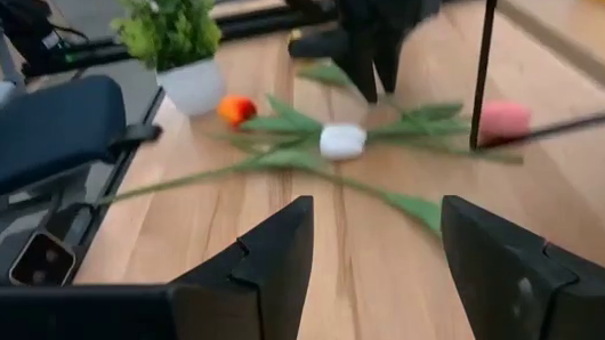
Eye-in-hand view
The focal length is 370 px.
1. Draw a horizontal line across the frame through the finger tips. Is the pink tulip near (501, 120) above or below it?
above
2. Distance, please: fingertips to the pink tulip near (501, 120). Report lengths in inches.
10.7 in
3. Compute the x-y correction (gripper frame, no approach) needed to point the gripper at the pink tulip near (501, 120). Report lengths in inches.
right: 5.4 in, then down: 1.6 in
